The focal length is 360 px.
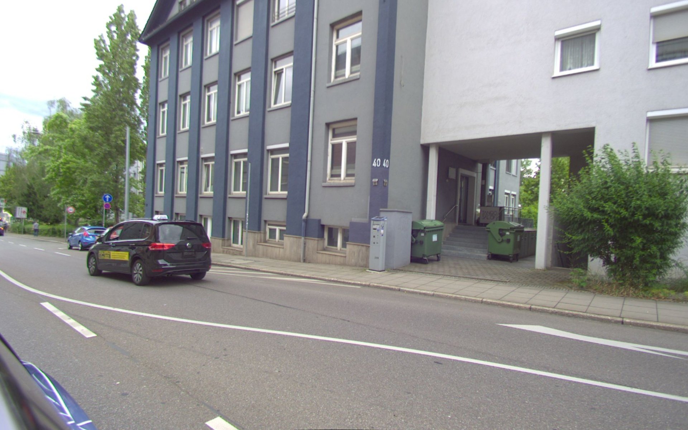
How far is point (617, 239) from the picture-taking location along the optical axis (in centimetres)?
791

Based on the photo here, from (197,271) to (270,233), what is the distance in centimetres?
799

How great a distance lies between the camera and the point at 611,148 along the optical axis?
8229 millimetres

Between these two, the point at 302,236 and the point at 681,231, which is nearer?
the point at 681,231

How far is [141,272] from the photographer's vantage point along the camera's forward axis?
873 centimetres

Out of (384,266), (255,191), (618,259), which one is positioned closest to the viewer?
(618,259)

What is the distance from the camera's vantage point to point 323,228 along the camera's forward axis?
13.9 meters

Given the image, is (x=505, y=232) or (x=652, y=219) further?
(x=505, y=232)

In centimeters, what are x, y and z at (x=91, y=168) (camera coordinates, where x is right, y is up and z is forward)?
(-2356, 419, 3403)

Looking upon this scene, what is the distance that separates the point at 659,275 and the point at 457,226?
29.6 ft

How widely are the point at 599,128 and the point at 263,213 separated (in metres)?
12.6

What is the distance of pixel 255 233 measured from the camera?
53.1 feet

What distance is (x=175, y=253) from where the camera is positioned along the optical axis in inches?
318

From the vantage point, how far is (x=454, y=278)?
9.96 m

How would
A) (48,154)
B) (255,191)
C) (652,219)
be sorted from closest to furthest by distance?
(652,219), (255,191), (48,154)

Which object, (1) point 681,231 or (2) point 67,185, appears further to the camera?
(2) point 67,185

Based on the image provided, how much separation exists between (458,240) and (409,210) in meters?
3.26

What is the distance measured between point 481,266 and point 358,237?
4127mm

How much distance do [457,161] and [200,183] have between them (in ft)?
45.0

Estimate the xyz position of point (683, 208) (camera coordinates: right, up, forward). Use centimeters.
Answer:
(682, 10, 706)

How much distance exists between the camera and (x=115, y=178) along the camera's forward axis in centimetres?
3204

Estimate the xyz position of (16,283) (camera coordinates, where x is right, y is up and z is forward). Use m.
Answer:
(-7.86, -1.65, 8.71)

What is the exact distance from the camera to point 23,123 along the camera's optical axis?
147 feet
